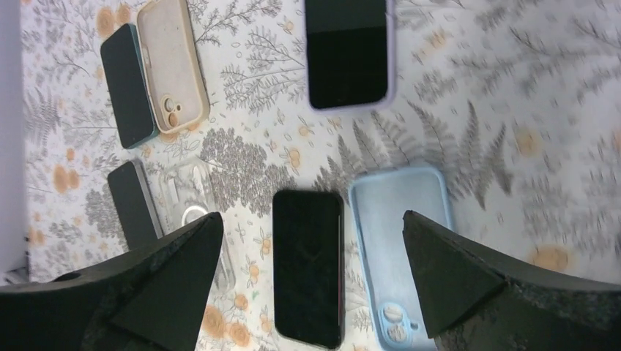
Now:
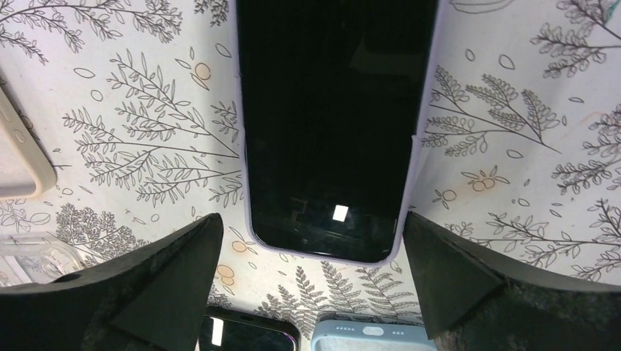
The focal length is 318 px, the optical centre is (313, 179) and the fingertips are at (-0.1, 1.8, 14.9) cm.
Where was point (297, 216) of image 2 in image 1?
[333, 83]
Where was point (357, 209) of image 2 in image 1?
[363, 68]
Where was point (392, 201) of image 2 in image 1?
[382, 57]
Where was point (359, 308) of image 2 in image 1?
[382, 163]
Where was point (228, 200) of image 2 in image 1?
[298, 98]
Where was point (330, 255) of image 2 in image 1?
[354, 104]
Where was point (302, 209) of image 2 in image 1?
[335, 78]
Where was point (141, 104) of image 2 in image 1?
[259, 52]
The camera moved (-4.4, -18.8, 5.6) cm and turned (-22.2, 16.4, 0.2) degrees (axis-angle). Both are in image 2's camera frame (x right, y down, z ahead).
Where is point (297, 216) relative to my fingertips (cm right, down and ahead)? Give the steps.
Same point in image 1: (333, 83)
Lens distortion: small
Without the rotation = (333, 83) rotated by (22.2, -16.4, -0.2) degrees = (233, -85)
Parallax in y = -85 − 216 = -301 px
Pixels from centre = -85 − 179 = -264 px
Depth = (focal length × move down − pixels from centre × move ahead) ÷ parallax = (318 × (-18.8) − (-264) × 5.6) ÷ (-301) = (-5978.4 − (-1478.4)) ÷ (-301) = -4500 ÷ (-301) = 15.0 cm
Right of the camera = (x − centre x) × depth ÷ focal length = (297 − 313) × 15.0 ÷ 318 = -0.8 cm
Down from the camera = (y − centre y) × depth ÷ focal length = (216 − 179) × 15.0 ÷ 318 = 1.7 cm
From the fingertips = (right, down, depth) − fingertips = (-0.8, 1.7, 15.0) − (-0.1, 1.8, 14.9) = (-0.7, -0.1, 0.1) cm
Would closing now pinch that exact spot? yes
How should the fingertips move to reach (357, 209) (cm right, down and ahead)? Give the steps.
Same point in image 1: (363, 68)
Lens distortion: small
Without the rotation = (363, 68) rotated by (22.2, -16.4, -0.2) degrees = (270, -101)
Parallax in y = -101 − 209 = -310 px
Pixels from centre = -101 − 179 = -280 px
Depth = (focal length × move down − pixels from centre × move ahead) ÷ parallax = (318 × (-18.8) − (-280) × 5.6) ÷ (-310) = (-5978.4 − (-1568)) ÷ (-310) = -4410.4 ÷ (-310) = 14.2 cm
Right of the camera = (x − centre x) × depth ÷ focal length = (357 − 313) × 14.2 ÷ 318 = 2.0 cm
Down from the camera = (y − centre y) × depth ÷ focal length = (209 − 179) × 14.2 ÷ 318 = 1.3 cm
From the fingertips = (right, down, depth) − fingertips = (2.0, 1.3, 14.2) − (-0.1, 1.8, 14.9) = (2.1, -0.5, -0.7) cm
Would closing now pinch that exact spot? maybe
